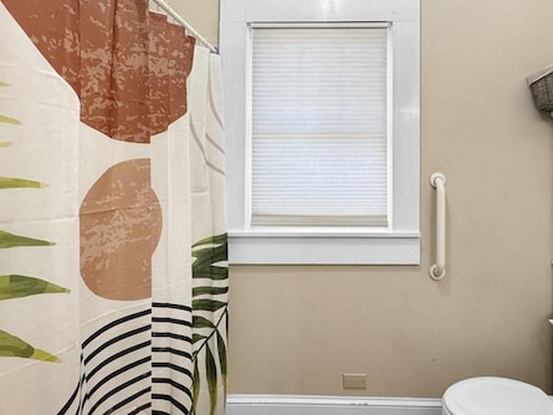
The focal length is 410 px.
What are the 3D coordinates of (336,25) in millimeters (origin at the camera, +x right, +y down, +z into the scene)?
(271, -825, 1787)

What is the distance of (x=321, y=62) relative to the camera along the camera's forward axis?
1.82 m

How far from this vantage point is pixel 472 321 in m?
1.84

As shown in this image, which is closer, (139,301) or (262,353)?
(139,301)

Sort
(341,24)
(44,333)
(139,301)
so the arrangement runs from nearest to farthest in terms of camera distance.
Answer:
(44,333) < (139,301) < (341,24)

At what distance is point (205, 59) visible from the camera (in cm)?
146

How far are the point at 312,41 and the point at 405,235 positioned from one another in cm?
98

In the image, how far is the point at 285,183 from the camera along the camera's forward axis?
1.89 m

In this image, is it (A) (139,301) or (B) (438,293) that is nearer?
(A) (139,301)

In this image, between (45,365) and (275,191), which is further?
(275,191)

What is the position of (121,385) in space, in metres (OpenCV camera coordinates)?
(-0.39, 0.45, 1.08)

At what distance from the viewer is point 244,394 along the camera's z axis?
1.95 meters

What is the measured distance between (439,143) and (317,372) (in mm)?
1188

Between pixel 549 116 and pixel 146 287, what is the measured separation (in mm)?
1793

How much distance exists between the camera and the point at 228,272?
5.81ft

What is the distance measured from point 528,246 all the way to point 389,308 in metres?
0.68

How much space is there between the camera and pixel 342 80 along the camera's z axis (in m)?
1.82

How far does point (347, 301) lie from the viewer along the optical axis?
189 centimetres

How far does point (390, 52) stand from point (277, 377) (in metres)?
1.58

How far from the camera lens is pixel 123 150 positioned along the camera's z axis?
1.03 metres

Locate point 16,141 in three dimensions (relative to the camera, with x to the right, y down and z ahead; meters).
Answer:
(-0.46, -0.12, 0.73)

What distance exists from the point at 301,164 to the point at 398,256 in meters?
0.61

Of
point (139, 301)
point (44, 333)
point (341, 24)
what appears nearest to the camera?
point (44, 333)
